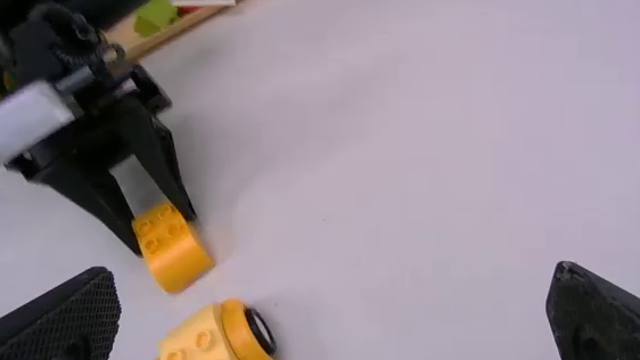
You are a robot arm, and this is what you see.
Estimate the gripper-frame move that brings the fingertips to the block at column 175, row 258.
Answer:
9.5cm left, 11.9cm down, 13.9cm forward
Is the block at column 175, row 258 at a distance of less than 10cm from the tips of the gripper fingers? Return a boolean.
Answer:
false
